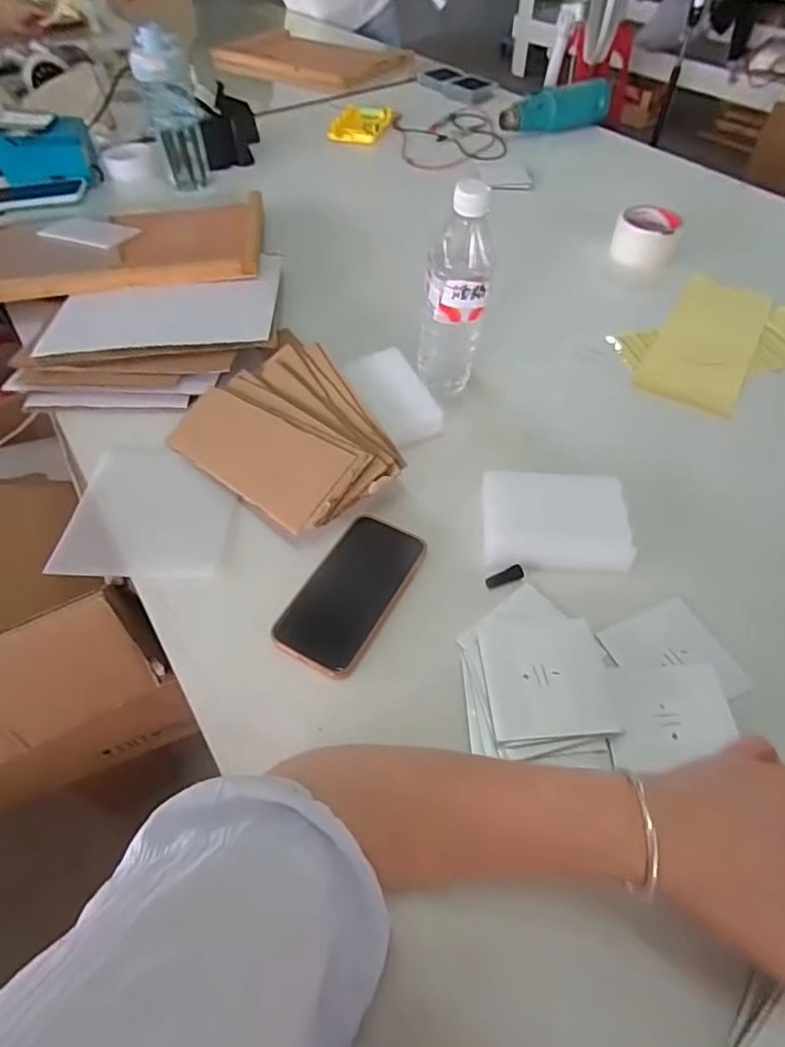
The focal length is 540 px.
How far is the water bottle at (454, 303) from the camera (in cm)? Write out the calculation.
Edge pixels: (475, 178), (438, 401)
Real span ~ 23.4 cm
Apparent span = sqrt((475 - 438)**2 + (401 - 178)**2) = 226 px
Distance from the camera = focal length * real span / apparent span = 540 * 23.4 / 226 = 55.9 cm
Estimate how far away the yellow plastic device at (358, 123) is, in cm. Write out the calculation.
Edge pixels: (329, 124), (394, 126)
Real span ~ 13.7 cm
Apparent span = sqrt((394 - 329)**2 + (126 - 124)**2) = 65 px
Distance from the camera = focal length * real span / apparent span = 540 * 13.7 / 65 = 113.8 cm
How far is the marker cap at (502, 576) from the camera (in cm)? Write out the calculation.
Edge pixels: (485, 583), (523, 570)
Real span ~ 3.7 cm
Apparent span = sqrt((523 - 485)**2 + (583 - 570)**2) = 40 px
Distance from the camera = focal length * real span / apparent span = 540 * 3.7 / 40 = 50.0 cm
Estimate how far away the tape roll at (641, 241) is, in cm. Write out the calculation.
Edge pixels: (611, 238), (679, 238)
Real span ~ 10.4 cm
Apparent span = 679 - 611 = 68 px
Distance from the camera = focal length * real span / apparent span = 540 * 10.4 / 68 = 82.6 cm
